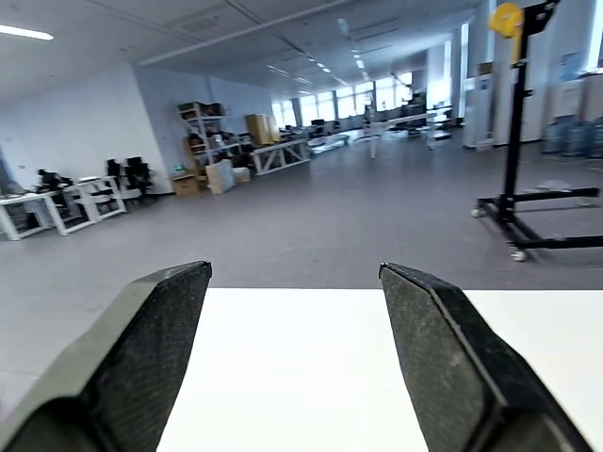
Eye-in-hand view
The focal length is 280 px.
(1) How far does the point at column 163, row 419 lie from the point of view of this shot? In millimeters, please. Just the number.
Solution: 69
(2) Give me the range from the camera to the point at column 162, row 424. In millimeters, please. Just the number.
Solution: 68
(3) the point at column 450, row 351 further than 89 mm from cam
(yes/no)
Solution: No.
